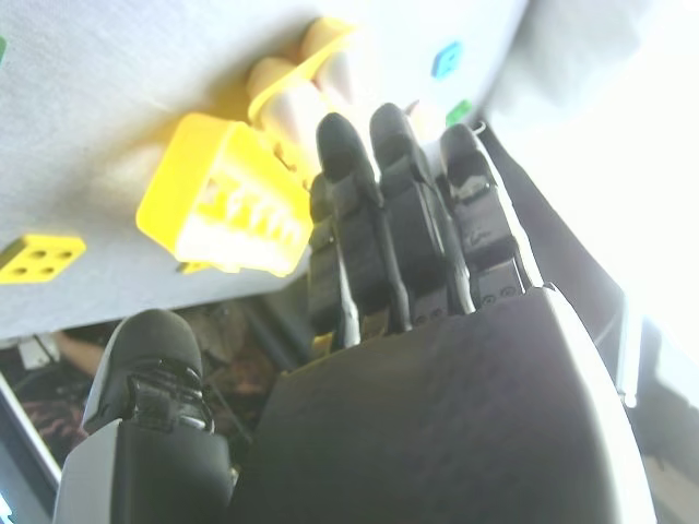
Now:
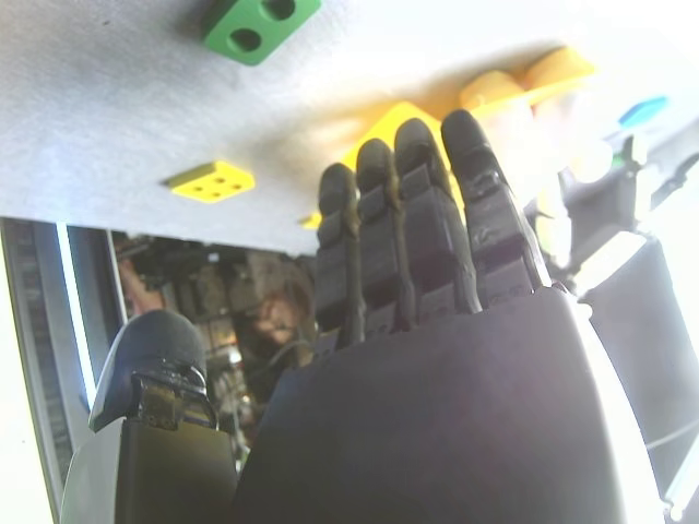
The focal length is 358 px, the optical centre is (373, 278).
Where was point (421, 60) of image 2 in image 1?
[175, 67]
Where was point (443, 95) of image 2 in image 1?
[228, 96]
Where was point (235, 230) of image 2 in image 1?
[108, 302]
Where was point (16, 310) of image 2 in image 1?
out of view
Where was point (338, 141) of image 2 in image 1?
[148, 174]
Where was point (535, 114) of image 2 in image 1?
[318, 84]
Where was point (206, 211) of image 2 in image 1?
[55, 292]
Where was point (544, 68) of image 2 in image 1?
[310, 40]
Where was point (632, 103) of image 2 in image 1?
[436, 53]
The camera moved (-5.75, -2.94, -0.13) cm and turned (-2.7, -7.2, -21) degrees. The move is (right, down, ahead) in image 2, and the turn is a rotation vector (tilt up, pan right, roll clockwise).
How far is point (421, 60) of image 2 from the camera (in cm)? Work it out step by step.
Match in image 1: (175, 67)
Lens distortion: small
Corrected for the turn = (175, 67) rotated by (2.7, 7.2, 21) degrees = (312, 5)
Shift in x = 312 - 421 = -109 px
Pixels from centre = 312 - 373 = -61 px
Depth = (focal length * move right - pixels from centre * move ahead) / shift = (358 * (-5.75) - (-61) * (-0.13)) / (-109) = (-2058.5 - 7.93) / (-109) = -2066.43 / (-109) = 19.0 cm
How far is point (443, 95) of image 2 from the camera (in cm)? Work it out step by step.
Match in image 1: (228, 96)
Lens distortion: small
Corrected for the turn = (228, 96) rotated by (2.7, 7.2, 21) degrees = (350, 48)
Shift in x = 350 - 443 = -93 px
Pixels from centre = 350 - 373 = -23 px
Depth = (focal length * move right - pixels from centre * move ahead) / shift = (358 * (-5.75) - (-23) * (-0.13)) / (-93) = (-2058.5 - 2.99) / (-93) = -2061.49 / (-93) = 22.2 cm
